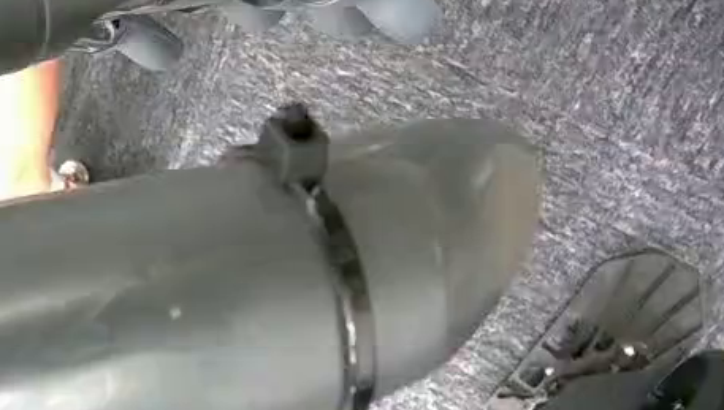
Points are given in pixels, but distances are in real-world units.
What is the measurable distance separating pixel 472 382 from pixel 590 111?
23.3 cm

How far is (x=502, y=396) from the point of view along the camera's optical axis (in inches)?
22.48

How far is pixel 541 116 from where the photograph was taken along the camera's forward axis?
21.20 inches

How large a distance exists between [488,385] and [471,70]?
9.98 inches

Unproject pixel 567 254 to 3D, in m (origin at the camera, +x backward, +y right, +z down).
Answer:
(-0.547, 0.151, 0.037)

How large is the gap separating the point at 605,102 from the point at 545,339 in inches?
7.15

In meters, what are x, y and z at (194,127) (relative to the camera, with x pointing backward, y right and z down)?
(-0.627, -0.157, -0.073)

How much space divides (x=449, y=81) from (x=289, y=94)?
0.448ft

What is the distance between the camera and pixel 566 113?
533 mm

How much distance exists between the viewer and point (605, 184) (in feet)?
1.745

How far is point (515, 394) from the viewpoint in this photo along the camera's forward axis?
0.564m

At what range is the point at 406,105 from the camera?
0.568m

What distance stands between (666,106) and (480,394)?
26.1 centimetres

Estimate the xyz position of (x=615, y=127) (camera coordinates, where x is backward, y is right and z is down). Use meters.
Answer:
(-0.524, 0.177, -0.056)

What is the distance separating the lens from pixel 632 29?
51.1cm

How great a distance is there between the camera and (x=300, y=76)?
1.936 feet

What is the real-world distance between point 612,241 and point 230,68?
0.340 metres

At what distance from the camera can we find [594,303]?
53.6cm
